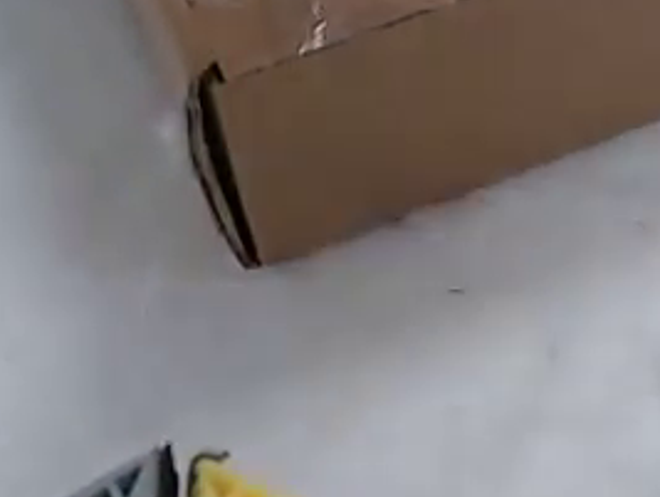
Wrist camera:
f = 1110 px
Length of the straight line joining the box at (619,40) and the surface at (507,184)?
A. 2.6 inches B. 1.3 inches
-> B
Range to the surface at (349,55)?
A. 26.8 inches B. 3.4 inches C. 6.7 inches D. 13.5 inches
-> C
The box at (619,40) is how far from the camera?
A. 2.2 inches B. 4.1 inches C. 7.7 inches D. 1.1 inches
-> C
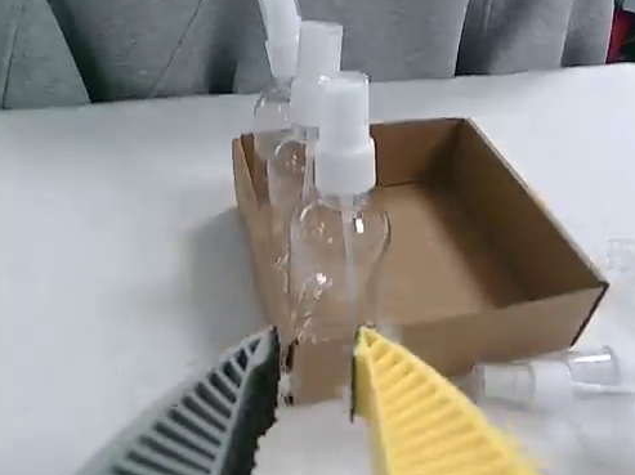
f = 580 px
Length of the straight line joining the surface at (442,233) and the cardboard box at (528,260)?
A. 3.5 inches B. 2.2 inches C. 8.4 inches D. 5.4 inches
-> B
Range to the cardboard box at (528,260)?
A. 13.0 inches B. 18.7 inches
-> A
The surface at (187,370) is how far from the camera?
A. 28.9 inches B. 18.1 inches C. 7.1 inches D. 11.3 inches
-> D
